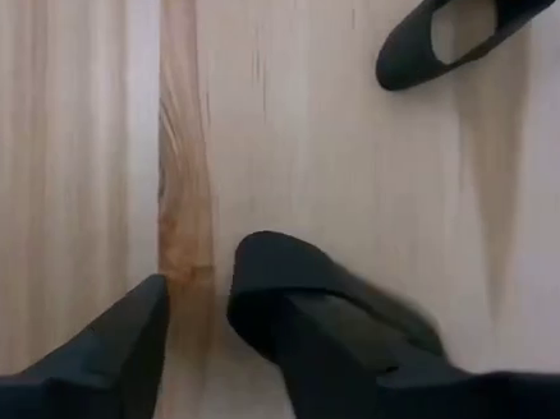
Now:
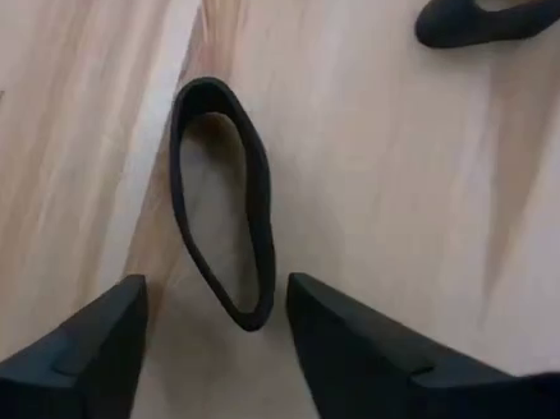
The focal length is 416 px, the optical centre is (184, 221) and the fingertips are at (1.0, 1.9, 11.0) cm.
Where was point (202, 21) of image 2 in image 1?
[166, 128]
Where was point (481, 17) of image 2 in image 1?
[438, 67]
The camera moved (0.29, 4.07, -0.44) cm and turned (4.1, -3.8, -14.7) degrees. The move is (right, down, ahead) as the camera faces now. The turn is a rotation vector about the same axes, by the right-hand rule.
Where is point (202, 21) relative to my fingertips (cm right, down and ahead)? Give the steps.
Same point in image 1: (166, 128)
Lens distortion: small
Without the rotation = (166, 128) rotated by (-4.1, 3.8, 14.7) degrees = (213, 160)
Parallax in y = 160 - 21 = 139 px
Pixels from centre = 160 - 221 = -61 px
Depth = (focal length * move down - pixels from centre * move ahead) / parallax = (416 * 4.07 - (-61) * (-0.44)) / 139 = (1693.12 - 26.84) / 139 = 1666.28 / 139 = 12.0 cm
Right of the camera = (x - centre x) * depth / focal length = (202 - 184) * 12.0 / 416 = 0.5 cm
Down from the camera = (y - centre y) * depth / focal length = (21 - 221) * 12.0 / 416 = -5.8 cm
Offset = (right, down, depth) - fingertips = (0.5, -5.8, 12.0) - (1.0, 1.9, 11.0) = (-0.5, -7.7, 1.0) cm
Would closing now pinch that exact spot? no
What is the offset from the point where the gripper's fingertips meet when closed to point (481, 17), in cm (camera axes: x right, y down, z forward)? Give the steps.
Same point in image 1: (438, 67)
Lens distortion: small
Without the rotation = (438, 67) rotated by (-4.1, 3.8, 14.7) degrees = (501, 168)
Parallax in y = 168 - 17 = 151 px
Pixels from centre = 168 - 221 = -53 px
Depth = (focal length * move down - pixels from centre * move ahead) / parallax = (416 * 4.07 - (-53) * (-0.44)) / 151 = (1693.12 - 23.32) / 151 = 1669.8 / 151 = 11.1 cm
Right of the camera ≈ 8.1 cm
Down from the camera ≈ -5.6 cm
Offset = (right, down, depth) - fingertips = (8.1, -5.6, 11.1) - (1.0, 1.9, 11.0) = (7.1, -7.5, 0.1) cm
Would closing now pinch that exact spot? no
